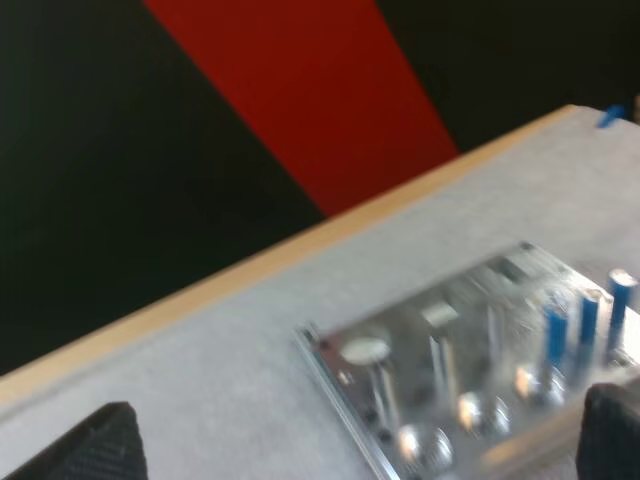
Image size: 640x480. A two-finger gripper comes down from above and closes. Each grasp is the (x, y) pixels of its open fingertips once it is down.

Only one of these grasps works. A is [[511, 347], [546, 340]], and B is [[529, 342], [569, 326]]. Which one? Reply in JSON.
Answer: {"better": "B", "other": "finger_hits_object"}

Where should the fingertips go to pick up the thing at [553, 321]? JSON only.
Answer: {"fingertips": [[538, 318], [574, 362]]}

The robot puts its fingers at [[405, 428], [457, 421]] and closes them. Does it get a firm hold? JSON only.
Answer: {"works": false, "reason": "misses"}

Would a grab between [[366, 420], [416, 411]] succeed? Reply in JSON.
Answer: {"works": false, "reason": "misses"}

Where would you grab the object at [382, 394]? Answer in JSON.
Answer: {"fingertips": [[356, 406], [413, 375]]}

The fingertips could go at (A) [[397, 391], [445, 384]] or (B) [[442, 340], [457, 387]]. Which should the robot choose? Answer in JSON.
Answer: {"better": "B", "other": "slips"}

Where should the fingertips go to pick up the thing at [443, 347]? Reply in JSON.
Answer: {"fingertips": [[419, 383], [470, 345]]}

